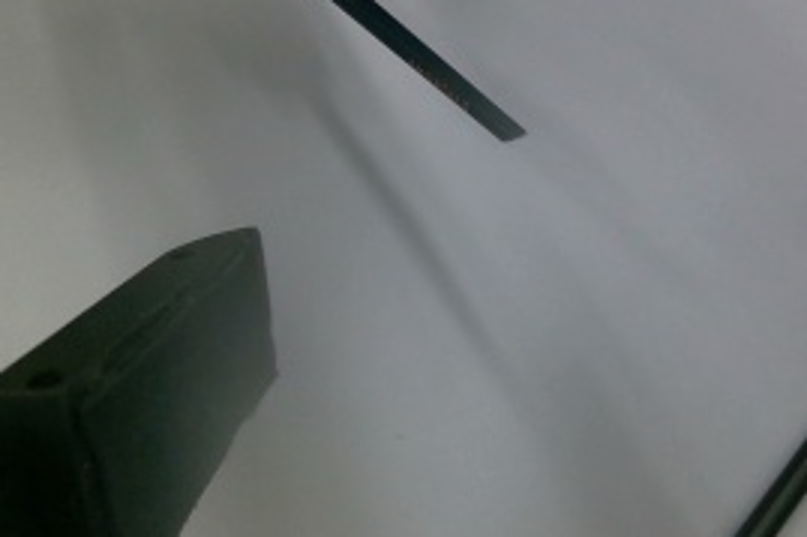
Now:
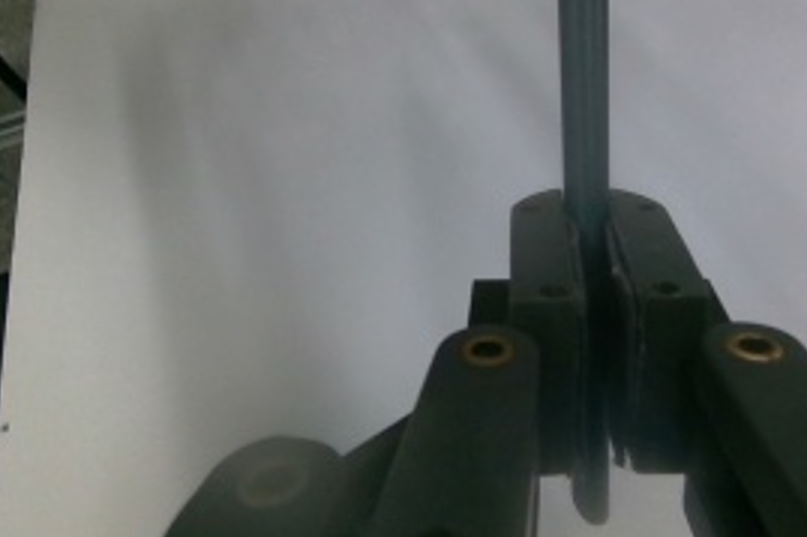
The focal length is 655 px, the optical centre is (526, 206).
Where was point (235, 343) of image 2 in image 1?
[172, 162]
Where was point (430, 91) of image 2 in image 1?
out of view
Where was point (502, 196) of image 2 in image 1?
hidden
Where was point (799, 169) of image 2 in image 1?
[661, 22]
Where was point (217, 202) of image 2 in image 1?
[148, 51]
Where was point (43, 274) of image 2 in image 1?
out of view
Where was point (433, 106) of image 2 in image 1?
out of view
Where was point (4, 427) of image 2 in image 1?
out of view
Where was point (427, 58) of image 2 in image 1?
out of view
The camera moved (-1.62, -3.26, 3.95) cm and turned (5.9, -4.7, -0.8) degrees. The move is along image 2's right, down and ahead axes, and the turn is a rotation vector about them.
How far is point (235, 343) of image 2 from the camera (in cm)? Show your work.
Match in image 1: (172, 162)
Lens distortion: small
Corrected for the turn = (172, 162) rotated by (-5.9, 4.7, 0.8) degrees = (239, 226)
Shift in y = 226 - 343 = -117 px
Pixels from centre = 226 - 206 = 20 px
Depth = (focal length × move down - pixels from centre × move ahead) / shift = (655 × (-3.26) - 20 × 3.95) / (-117) = (-2135.3 - 79) / (-117) = -2214.3 / (-117) = 18.9 cm
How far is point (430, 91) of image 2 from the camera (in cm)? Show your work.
Match in image 1: out of view, so can't triangulate
Depth by eye ≈ 24.6 cm
